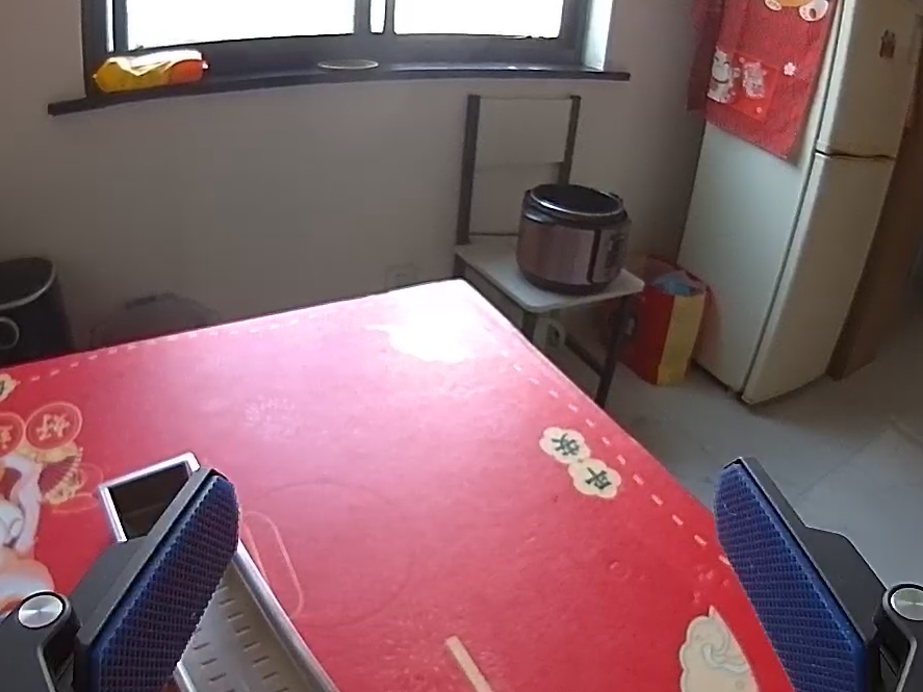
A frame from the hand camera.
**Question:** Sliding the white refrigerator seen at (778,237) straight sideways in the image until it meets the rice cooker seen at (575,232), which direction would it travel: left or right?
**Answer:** Left.

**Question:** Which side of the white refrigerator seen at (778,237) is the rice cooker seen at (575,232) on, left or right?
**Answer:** Left.

